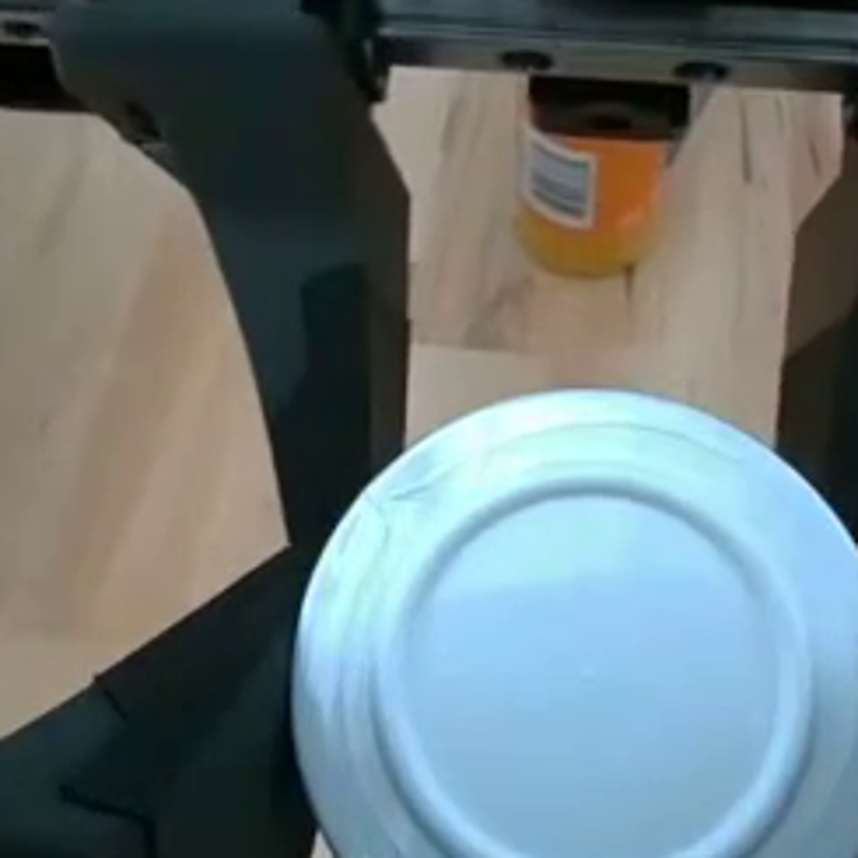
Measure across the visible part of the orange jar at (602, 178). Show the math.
True size ≈ 4.1 cm
Edge pixels: (524, 170), (660, 184)
Size in pixels = √((660 - 524)² + (184 - 170)²) = 137 px
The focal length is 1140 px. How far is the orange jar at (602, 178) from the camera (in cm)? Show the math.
Distance = focal length · true size / size in pixels = 1140 · 4.1 / 137 = 34.1 cm
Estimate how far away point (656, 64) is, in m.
0.129
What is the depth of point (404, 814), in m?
0.080
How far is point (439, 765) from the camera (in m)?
0.080
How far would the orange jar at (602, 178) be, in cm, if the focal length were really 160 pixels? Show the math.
Distance = focal length · true size / size in pixels = 160 · 4.1 / 137 = 4.8 cm
